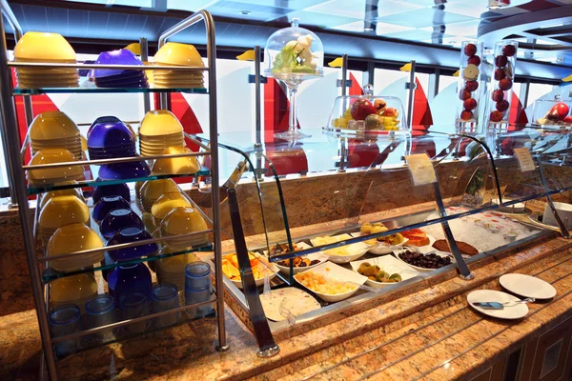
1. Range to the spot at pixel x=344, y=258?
In camera coordinates, the spot at pixel x=344, y=258 has a depth of 171.9 cm.
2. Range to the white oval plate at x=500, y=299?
In camera coordinates, the white oval plate at x=500, y=299 has a depth of 161.3 cm.
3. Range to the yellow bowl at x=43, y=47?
In camera coordinates, the yellow bowl at x=43, y=47 has a depth of 105.1 cm.
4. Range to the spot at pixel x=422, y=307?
In camera coordinates, the spot at pixel x=422, y=307 has a depth of 154.7 cm.
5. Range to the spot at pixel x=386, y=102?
In camera coordinates, the spot at pixel x=386, y=102 has a depth of 197.2 cm.
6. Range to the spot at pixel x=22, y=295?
In camera coordinates, the spot at pixel x=22, y=295 has a depth of 149.9 cm.
